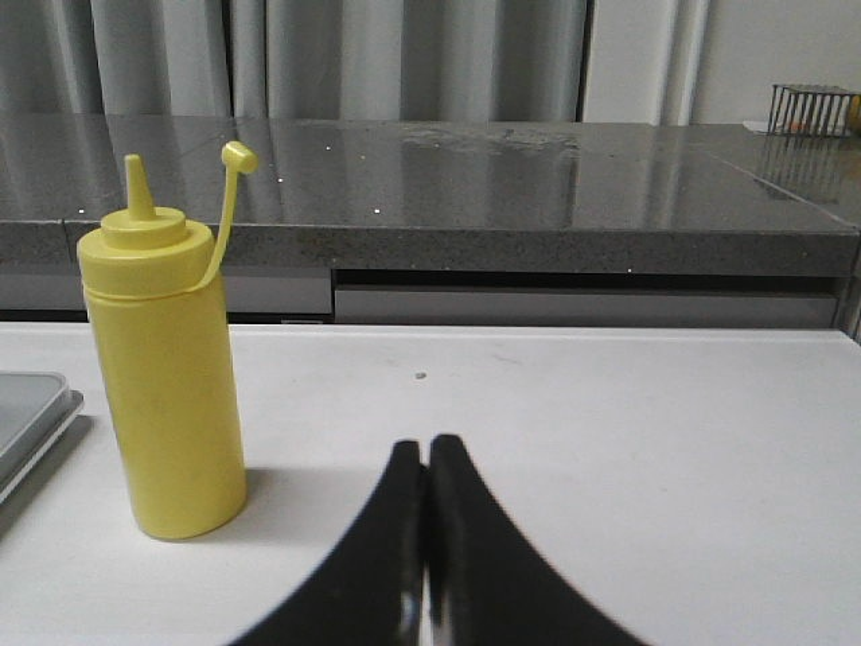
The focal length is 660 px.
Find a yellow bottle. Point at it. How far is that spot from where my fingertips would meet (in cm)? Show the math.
Where the fingertips would meet: at (443, 489), depth ≈ 11.7 cm
Yellow bottle: at (154, 292), depth ≈ 30.3 cm
Ahead = object depth - fingertip depth = 30.3 - 11.7 = 18.6 cm
Right of the fingertips ≈ -12.7 cm
Down from the fingertips ≈ -3.9 cm
Distance = sqrt(ahead^2 + right^2 + down^2) = sqrt(18.6^2 + (-12.7)^2 + (-3.9)^2) = 22.9 cm
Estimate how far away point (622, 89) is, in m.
1.149
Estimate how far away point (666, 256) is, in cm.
57.9
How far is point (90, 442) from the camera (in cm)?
44.2
